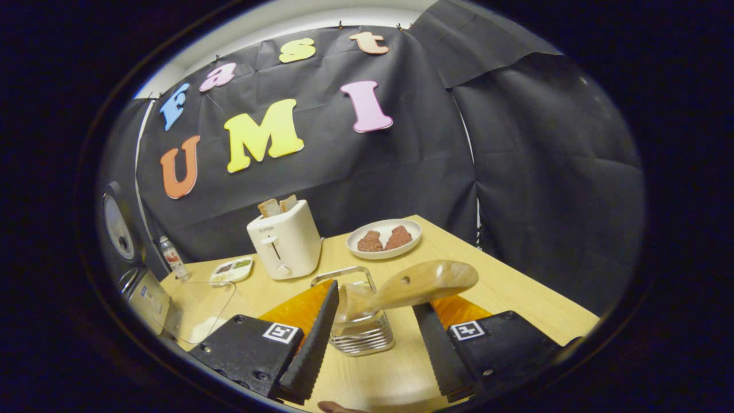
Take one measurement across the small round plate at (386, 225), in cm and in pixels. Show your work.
Physical size ~ 19.4 cm
Edges: (347, 247), (422, 232)
Size in the image = sqrt((422 - 347)**2 + (247 - 232)**2) = 76 px
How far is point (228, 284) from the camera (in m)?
0.342
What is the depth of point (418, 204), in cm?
75.1
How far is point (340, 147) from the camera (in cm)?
67.0
